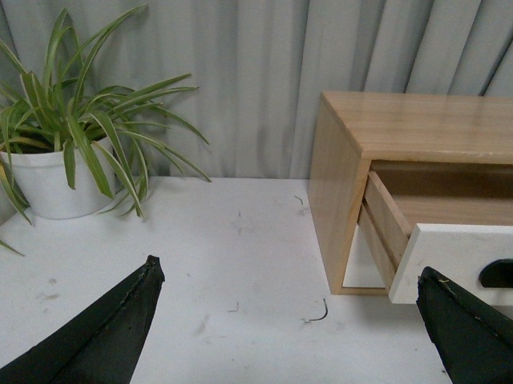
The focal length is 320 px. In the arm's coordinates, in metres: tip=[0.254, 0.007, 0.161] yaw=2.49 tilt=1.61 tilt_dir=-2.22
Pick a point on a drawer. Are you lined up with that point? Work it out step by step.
Drawer: at (441, 216)
Going straight down, the gripper lands: below the picture
Gap right in the picture ≈ 0.210 m
Gap up in the picture ≈ 0.232 m
Picture right, in the arm's axes = (cos(yaw), sin(yaw)) = (cos(2.49), sin(2.49)) = (-0.795, 0.606)
Picture up, in the arm's axes = (-sin(yaw), cos(yaw)) = (-0.606, -0.795)
Move = gap right · picture right + gap up · picture up = 0.210 · (-0.795, 0.606) + 0.232 · (-0.606, -0.795) = (-0.308, -0.057) m
Target = tip + move = (0.254, 0.007) + (-0.308, -0.057) = (-0.054, -0.050) m
Length of the move = √((-0.308)² + (-0.057)²) = 0.313 m
Lined up (within 0.02 m)? 0.313 ≥ 0.02, so no
